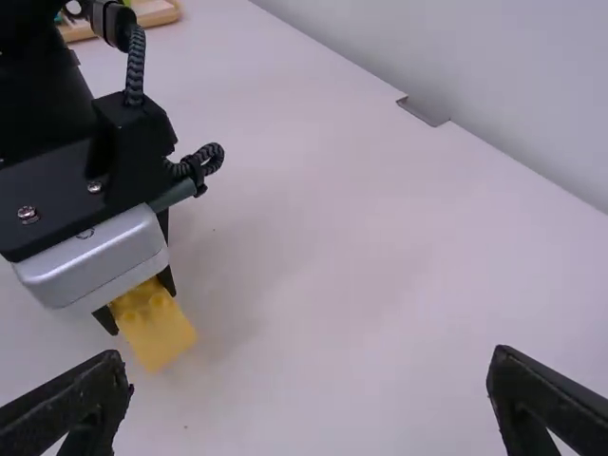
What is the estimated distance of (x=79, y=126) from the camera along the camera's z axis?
0.16 m

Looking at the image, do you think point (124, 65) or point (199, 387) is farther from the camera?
point (124, 65)

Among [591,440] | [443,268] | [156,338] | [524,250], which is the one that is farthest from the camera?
[524,250]

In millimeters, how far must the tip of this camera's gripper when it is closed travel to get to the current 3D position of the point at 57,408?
54

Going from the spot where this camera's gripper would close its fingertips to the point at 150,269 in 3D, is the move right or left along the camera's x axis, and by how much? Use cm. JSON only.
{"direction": "left", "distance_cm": 5.6}

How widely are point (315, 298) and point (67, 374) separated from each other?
0.21 meters

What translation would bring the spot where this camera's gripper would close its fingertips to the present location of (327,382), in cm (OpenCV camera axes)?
(1.3, 6.1, 14.2)

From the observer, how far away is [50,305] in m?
0.11

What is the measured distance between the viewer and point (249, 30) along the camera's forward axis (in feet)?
1.83

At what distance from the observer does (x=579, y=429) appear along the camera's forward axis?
0.06m

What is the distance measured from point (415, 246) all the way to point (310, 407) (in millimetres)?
159

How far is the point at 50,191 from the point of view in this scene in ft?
0.39

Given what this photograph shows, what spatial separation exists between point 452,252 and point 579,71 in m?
0.22

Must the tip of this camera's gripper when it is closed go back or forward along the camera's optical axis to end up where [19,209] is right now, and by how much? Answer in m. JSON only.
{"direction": "forward", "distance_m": 0.018}

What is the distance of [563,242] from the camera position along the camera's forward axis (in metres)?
0.34

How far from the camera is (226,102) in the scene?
42.9 centimetres

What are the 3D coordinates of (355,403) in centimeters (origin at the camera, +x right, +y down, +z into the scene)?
(3.1, 10.6, 22.9)

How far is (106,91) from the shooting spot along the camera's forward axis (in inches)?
16.50

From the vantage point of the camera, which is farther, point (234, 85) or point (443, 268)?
point (234, 85)

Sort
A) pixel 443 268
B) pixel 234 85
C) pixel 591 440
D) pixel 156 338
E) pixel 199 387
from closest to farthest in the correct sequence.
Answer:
1. pixel 591 440
2. pixel 156 338
3. pixel 199 387
4. pixel 443 268
5. pixel 234 85

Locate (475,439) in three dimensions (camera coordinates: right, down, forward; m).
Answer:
(0.103, 0.125, 0.222)

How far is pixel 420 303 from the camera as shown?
11.03 inches

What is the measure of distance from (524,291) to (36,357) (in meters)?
0.35

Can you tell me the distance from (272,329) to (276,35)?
0.47 m

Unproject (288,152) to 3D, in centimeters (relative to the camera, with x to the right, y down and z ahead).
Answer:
(-1.7, -8.1, 38.0)

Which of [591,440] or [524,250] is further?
[524,250]

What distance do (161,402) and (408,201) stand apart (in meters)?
0.26
